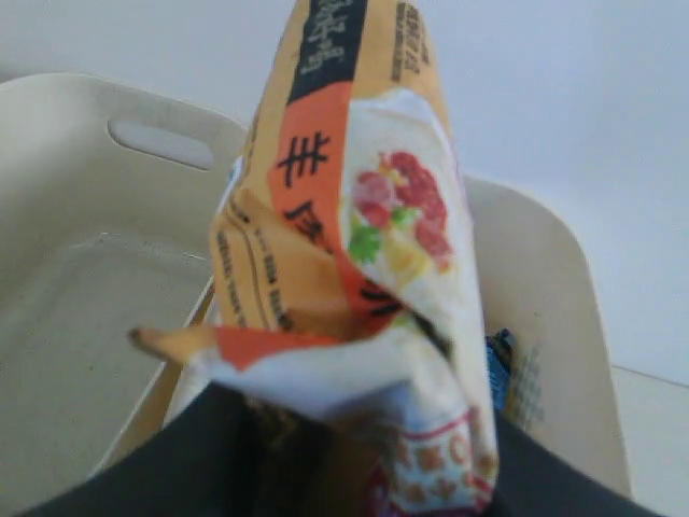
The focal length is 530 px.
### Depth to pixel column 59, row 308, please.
37.9 cm.

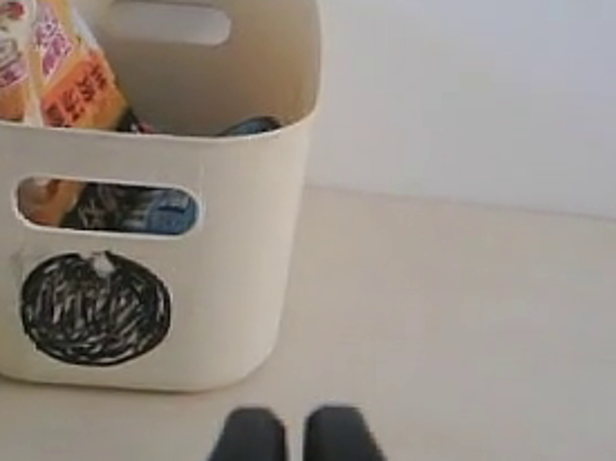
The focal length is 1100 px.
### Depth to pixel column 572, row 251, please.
68.5 cm.

